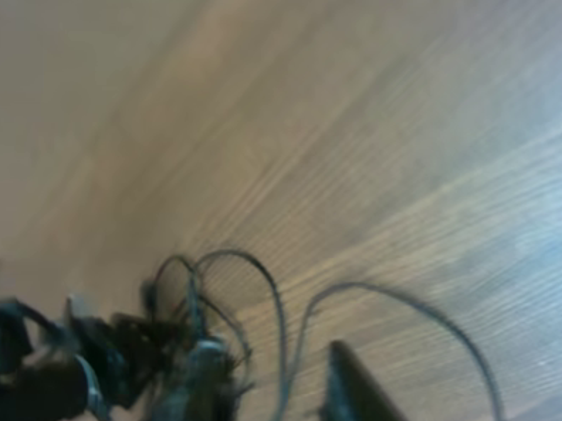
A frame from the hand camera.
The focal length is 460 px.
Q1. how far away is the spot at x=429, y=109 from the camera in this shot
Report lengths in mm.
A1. About 373 mm from the camera.

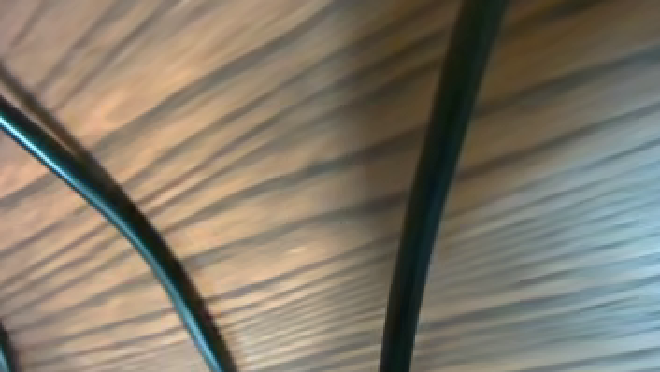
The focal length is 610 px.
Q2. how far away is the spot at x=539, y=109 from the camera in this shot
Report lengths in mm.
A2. About 86 mm from the camera.

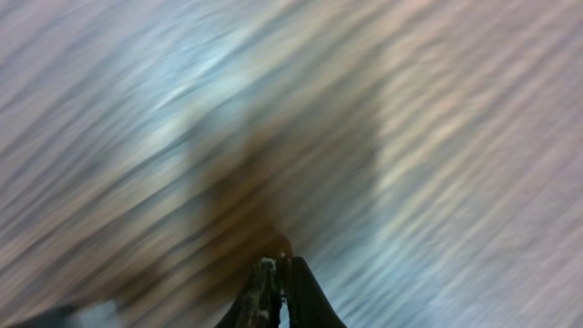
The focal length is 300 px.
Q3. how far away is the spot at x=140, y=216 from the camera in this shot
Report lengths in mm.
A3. About 91 mm from the camera.

